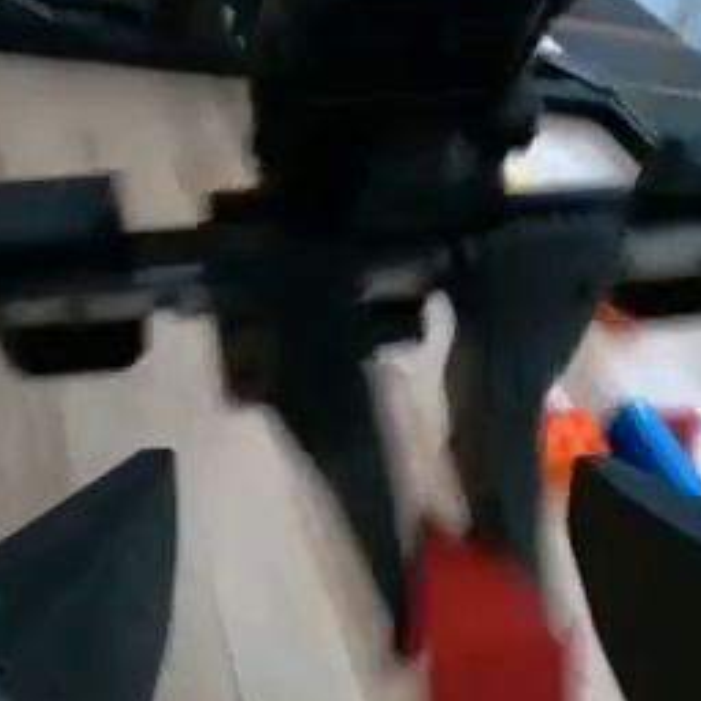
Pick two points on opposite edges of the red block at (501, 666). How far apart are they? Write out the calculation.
Physical size: about 2.4 cm
Edge pixels: (429, 674), (568, 659)
Size in the image = sqrt((568 - 429)^2 + (674 - 659)^2) = 140 px
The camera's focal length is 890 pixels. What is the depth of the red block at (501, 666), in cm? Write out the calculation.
Distance from the camera = focal length * physical size / size in the image = 890 * 2.4 / 140 = 15.3 cm
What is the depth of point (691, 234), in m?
0.203
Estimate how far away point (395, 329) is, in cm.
21.4
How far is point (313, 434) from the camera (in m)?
0.179
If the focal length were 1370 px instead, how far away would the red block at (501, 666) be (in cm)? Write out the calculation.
Distance from the camera = focal length * physical size / size in the image = 1370 * 2.4 / 140 = 23.5 cm
